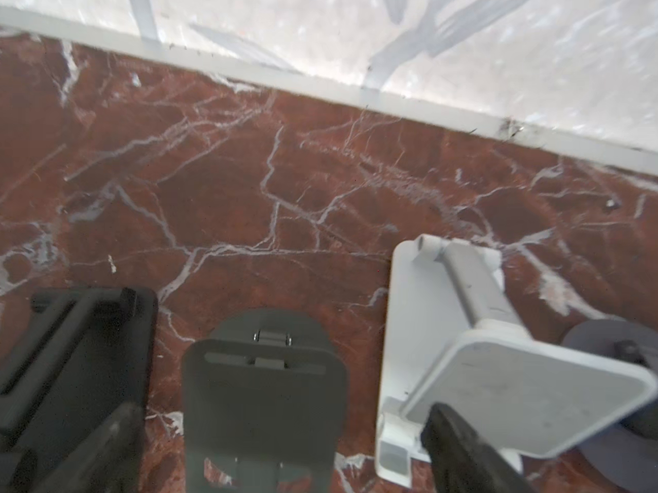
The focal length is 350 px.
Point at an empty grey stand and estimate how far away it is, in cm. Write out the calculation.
Pixel: (263, 386)
Opposite edges: (183, 417), (345, 417)
Apparent span = 345 − 183 = 162 px
Actual span ≈ 5.9 cm
Distance from the camera = focal length × actual span / apparent span = 350 × 5.9 / 162 = 12.7 cm
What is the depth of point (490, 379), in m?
0.125
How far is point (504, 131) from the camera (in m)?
0.280
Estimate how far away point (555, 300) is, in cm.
21.5
